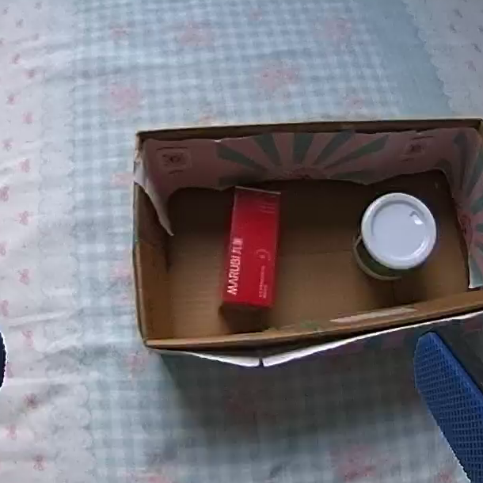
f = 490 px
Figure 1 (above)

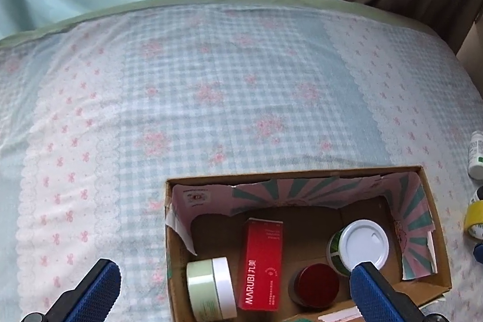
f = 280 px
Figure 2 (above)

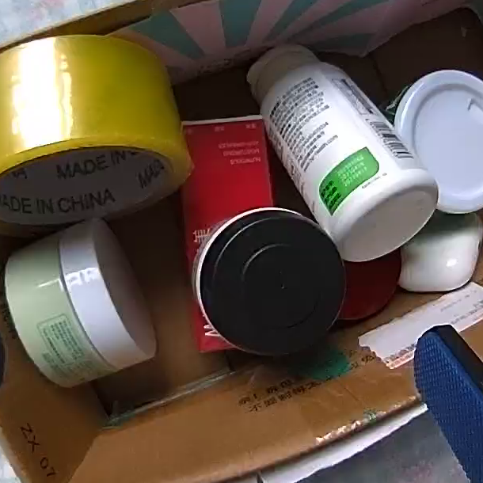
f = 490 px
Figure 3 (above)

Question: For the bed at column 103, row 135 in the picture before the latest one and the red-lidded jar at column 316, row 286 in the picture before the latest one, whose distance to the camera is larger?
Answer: It's the bed.

